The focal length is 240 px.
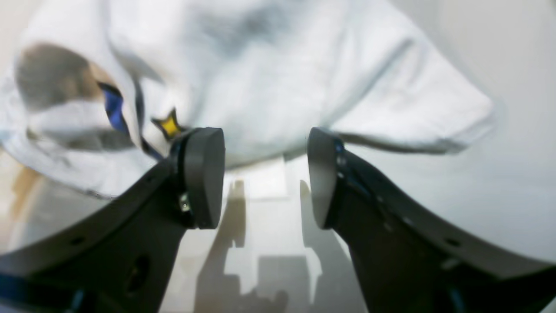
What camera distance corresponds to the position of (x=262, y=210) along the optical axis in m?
0.192

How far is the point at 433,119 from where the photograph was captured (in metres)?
0.187

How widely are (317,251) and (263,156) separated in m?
0.085

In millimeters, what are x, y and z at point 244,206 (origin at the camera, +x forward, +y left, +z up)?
(193, 27, -40)

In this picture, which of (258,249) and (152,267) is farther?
(258,249)

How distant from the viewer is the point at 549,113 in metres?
0.193

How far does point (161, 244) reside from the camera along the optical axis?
7.6cm

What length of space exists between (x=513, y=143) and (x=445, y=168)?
0.059m

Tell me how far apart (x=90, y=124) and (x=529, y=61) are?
377mm

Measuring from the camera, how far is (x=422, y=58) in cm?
19.2

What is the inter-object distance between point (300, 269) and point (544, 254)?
0.605 feet

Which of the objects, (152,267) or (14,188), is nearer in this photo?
(152,267)

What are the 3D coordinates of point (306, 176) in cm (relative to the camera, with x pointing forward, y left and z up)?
(19.5, -2.4, -1.6)

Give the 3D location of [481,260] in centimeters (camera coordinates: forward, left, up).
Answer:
(4.4, -3.9, -2.0)

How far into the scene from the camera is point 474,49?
205mm

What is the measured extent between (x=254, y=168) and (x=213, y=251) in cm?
7.3

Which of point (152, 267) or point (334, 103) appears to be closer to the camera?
point (152, 267)

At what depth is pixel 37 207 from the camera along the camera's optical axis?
202 millimetres

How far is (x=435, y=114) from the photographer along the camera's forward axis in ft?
0.617

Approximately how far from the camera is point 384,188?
7.2 cm

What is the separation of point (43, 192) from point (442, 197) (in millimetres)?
334
